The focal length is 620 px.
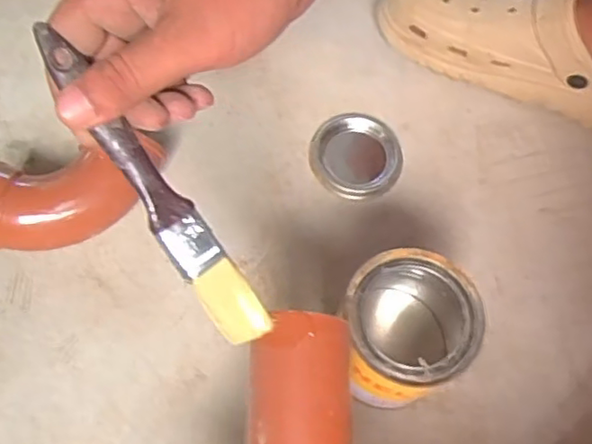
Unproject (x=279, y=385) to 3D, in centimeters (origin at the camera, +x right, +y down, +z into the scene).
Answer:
(-0.9, 8.4, 31.7)

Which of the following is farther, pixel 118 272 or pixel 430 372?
pixel 118 272

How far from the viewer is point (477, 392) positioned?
452mm

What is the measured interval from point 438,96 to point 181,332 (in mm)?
303

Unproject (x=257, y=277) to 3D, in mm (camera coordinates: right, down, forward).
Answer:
(-29, 42, 473)

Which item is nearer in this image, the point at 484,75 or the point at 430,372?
the point at 430,372

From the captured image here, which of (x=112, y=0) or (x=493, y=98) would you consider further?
(x=493, y=98)

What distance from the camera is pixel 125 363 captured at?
44.3cm

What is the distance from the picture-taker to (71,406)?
1.406 feet

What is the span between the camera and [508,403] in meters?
0.451

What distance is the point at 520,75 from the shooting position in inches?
20.48

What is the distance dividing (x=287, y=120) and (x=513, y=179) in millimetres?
199

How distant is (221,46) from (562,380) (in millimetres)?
359

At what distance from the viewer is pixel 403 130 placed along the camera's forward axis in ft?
1.764

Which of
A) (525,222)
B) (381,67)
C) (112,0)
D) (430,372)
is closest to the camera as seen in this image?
(112,0)

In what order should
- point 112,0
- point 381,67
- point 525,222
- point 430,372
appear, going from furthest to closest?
point 381,67
point 525,222
point 430,372
point 112,0

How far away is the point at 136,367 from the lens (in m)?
0.442

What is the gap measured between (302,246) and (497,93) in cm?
22.5

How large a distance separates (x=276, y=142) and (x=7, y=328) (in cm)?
25.5

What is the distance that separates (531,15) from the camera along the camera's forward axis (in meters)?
0.498

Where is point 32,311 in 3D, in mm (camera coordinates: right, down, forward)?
(-192, 65, 452)

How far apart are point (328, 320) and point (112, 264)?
213mm

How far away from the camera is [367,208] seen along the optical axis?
50.7cm
